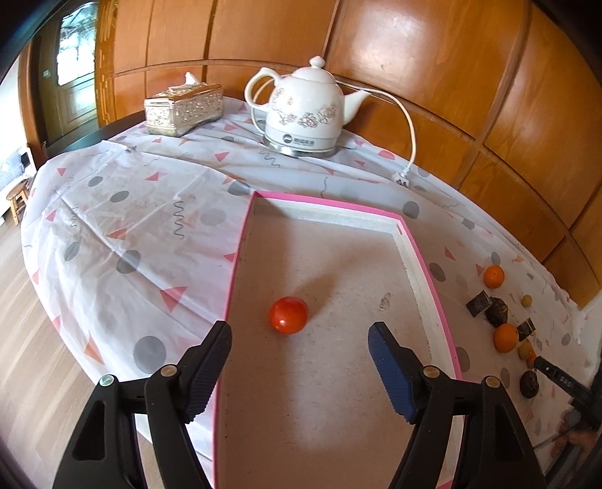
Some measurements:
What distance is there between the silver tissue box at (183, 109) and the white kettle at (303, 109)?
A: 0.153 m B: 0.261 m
B
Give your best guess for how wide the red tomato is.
0.029 m
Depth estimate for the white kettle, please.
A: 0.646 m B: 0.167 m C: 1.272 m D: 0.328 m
D
